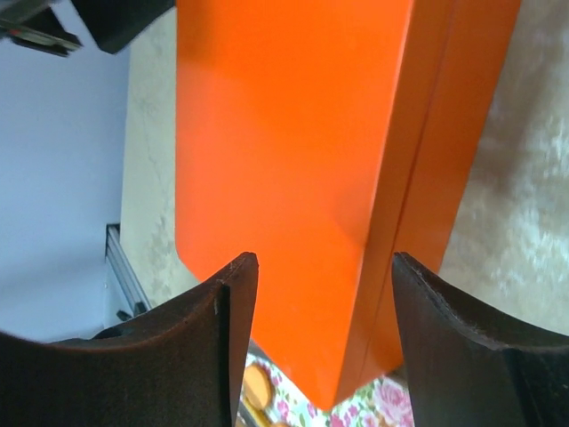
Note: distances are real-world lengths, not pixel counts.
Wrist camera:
[request] Between the point at [270, 280] and the point at [70, 297], how far is it? Round it.
[reply] roughly 74 cm
[request] Which object has the greater depth, the point at [228, 302] or the point at [44, 25]?
[reply] the point at [44, 25]
[request] How far from the camera would you say the point at [270, 280] is? Round it.
[reply] roughly 21 cm
[request] is the point at [70, 297] behind the point at [88, 38] depth-wise
[reply] yes
[request] Next, the distance between the point at [228, 302] and the point at [88, 38]. Round it.
[reply] roughly 61 cm
[request] Next, the distance between the point at [538, 341] and the point at [556, 269]. Round it.
[reply] roughly 12 cm
